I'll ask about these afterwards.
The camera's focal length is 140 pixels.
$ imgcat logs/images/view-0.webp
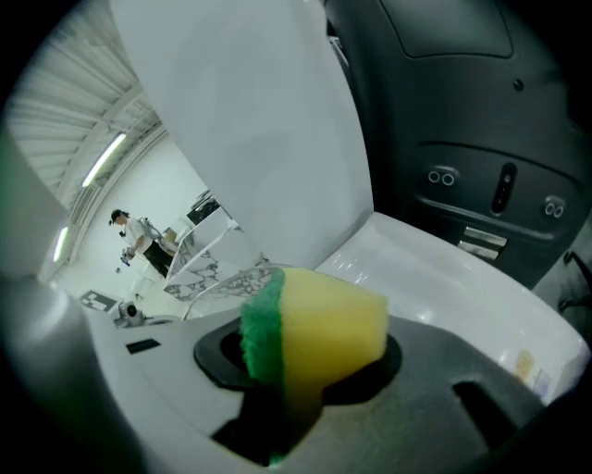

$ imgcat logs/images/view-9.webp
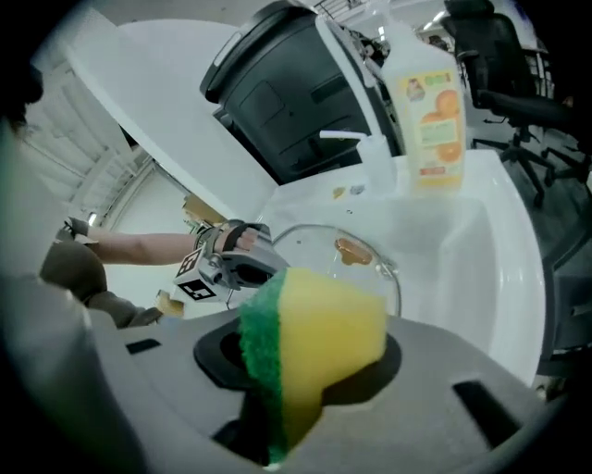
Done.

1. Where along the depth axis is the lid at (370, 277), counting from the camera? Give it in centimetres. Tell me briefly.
About 33.0 centimeters from the camera.
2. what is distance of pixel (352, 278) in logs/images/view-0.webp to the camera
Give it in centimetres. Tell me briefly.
It's roughly 19.1 centimeters from the lens.
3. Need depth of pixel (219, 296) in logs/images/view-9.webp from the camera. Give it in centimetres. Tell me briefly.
It's roughly 22.2 centimeters from the lens.
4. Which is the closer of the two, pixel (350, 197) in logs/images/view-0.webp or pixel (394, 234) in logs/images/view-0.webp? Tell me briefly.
Pixel (394, 234) in logs/images/view-0.webp is closer.
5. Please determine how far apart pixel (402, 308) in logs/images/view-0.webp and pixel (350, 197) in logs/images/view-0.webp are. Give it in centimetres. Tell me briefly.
Straight line: 18.8 centimeters.
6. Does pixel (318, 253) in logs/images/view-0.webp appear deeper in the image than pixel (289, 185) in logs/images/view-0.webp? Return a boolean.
true
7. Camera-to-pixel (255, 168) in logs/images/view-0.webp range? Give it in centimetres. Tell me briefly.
Its depth is about 14.5 centimeters.
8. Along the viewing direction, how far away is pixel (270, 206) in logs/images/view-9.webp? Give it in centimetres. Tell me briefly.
Roughly 55.5 centimeters.
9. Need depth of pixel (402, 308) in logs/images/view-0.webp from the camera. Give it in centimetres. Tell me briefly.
The camera is 13.7 centimeters from pixel (402, 308) in logs/images/view-0.webp.
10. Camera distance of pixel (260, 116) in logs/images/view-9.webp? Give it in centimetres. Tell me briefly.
It's 42.0 centimeters away.
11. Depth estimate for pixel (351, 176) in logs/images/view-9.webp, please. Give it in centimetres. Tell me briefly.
Estimated at 35.0 centimeters.
